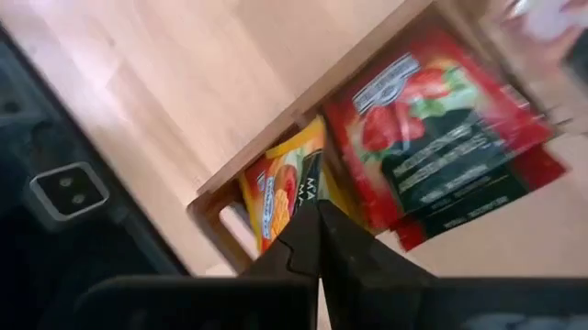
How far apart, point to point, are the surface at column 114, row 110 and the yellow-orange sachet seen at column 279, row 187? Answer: Approx. 191 mm
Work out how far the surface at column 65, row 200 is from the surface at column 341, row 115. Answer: Approx. 236 mm
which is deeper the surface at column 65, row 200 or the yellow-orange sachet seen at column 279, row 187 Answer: The surface at column 65, row 200
